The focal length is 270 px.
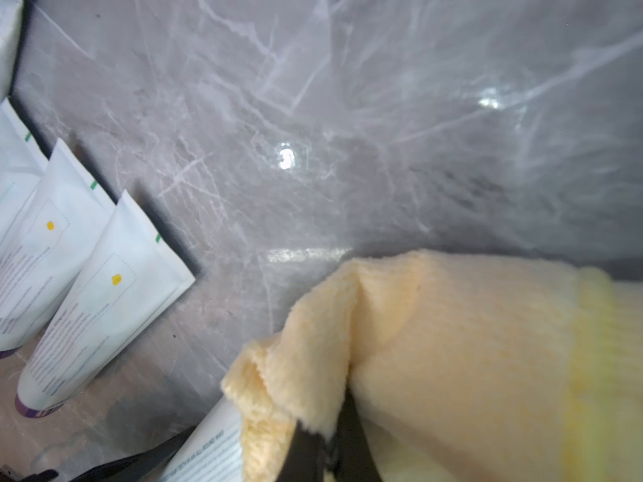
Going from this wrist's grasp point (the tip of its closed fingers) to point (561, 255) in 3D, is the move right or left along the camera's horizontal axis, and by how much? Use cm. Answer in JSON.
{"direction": "right", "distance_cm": 5.7}

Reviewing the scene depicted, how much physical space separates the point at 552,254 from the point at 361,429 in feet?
0.212

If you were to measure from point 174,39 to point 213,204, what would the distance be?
5.7 cm

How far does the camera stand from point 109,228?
0.130 metres

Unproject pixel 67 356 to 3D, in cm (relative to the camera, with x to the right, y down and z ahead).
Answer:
(-13.5, 5.7, 15.0)

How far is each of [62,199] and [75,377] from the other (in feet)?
0.302

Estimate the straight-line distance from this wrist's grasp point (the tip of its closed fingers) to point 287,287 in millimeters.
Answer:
38

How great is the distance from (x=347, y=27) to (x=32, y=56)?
0.538 ft

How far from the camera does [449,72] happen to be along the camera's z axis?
0.220 feet

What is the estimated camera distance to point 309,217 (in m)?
0.094

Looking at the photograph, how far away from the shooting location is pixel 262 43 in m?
0.086

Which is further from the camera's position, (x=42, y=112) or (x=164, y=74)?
(x=42, y=112)

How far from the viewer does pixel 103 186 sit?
0.139 meters

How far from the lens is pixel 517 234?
0.069 m

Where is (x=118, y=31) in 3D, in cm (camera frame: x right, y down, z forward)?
(-8.1, -7.8, 10.9)

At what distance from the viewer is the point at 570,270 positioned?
0.219ft

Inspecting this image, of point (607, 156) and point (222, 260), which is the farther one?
point (222, 260)

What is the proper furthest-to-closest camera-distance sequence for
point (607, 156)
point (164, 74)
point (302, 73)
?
point (164, 74)
point (302, 73)
point (607, 156)

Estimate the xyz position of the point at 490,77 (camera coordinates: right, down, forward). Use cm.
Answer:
(4.1, -3.7, 6.4)

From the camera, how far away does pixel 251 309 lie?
11.7cm

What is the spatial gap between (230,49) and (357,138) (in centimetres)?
5.3

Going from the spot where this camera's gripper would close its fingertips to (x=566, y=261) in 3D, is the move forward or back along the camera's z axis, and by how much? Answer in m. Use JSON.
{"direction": "back", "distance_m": 0.029}

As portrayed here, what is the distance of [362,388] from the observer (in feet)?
0.271

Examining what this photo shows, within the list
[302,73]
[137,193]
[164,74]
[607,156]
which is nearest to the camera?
[607,156]

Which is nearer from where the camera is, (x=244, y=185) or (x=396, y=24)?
(x=396, y=24)

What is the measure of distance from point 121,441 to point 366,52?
0.903 feet

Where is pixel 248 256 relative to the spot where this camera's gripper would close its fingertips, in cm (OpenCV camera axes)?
(-3.3, -4.4, 1.4)
